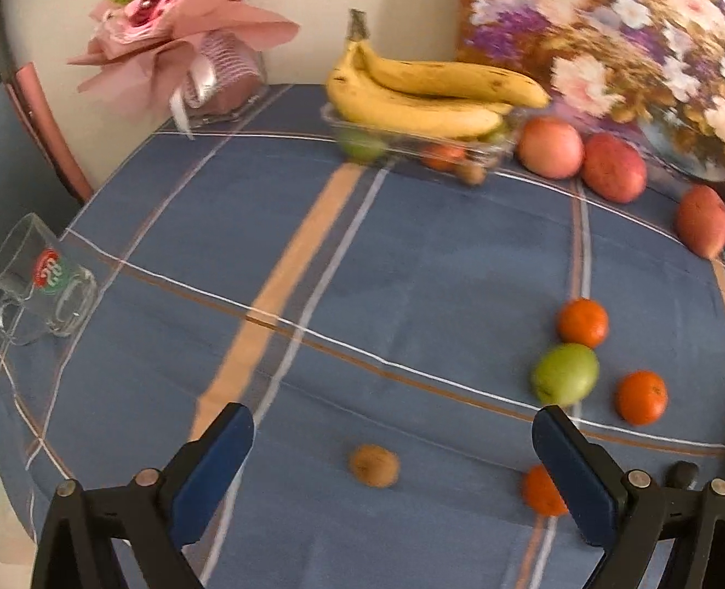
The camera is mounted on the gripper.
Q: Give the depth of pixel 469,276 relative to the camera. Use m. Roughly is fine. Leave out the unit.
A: 0.24
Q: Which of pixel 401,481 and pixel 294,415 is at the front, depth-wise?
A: pixel 401,481
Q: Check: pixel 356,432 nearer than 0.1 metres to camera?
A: Nope.
